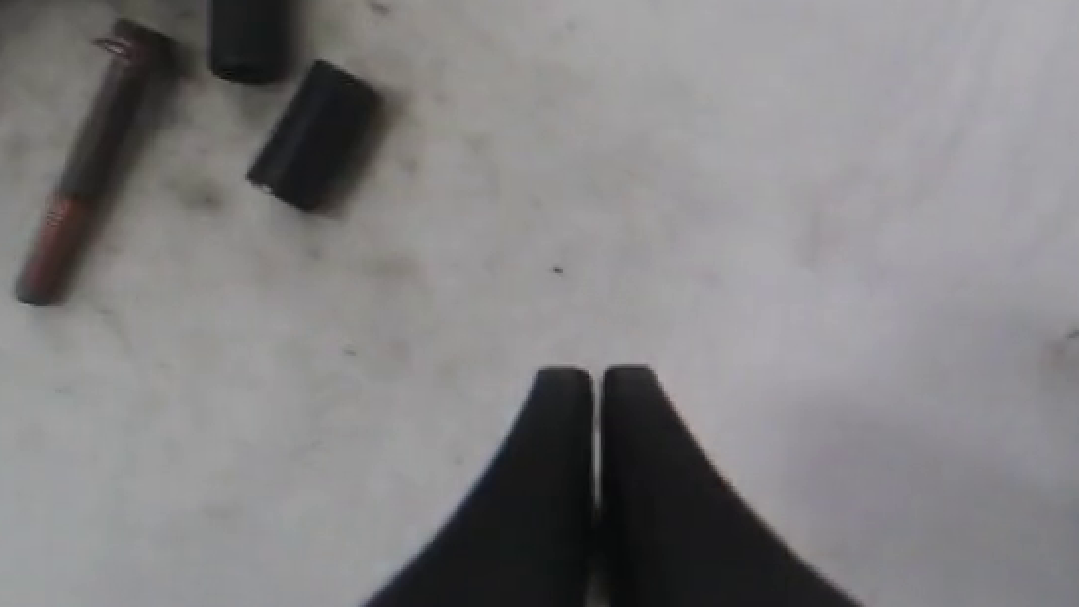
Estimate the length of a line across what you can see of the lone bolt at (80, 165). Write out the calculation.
Actual size ≈ 7.3 cm
Edge pixels: (18, 297), (145, 29)
Apparent size = √((145 − 18)² + (297 − 29)²) = 297 px
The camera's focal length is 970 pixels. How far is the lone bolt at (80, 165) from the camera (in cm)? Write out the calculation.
Distance = focal length × actual size ÷ apparent size = 970 × 7.3 ÷ 297 = 23.8 cm
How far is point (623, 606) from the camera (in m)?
0.091
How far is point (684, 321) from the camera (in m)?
0.217
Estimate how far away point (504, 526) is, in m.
0.081
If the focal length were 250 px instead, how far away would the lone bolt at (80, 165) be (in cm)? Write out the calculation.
Distance = focal length × actual size ÷ apparent size = 250 × 7.3 ÷ 297 = 6.1 cm
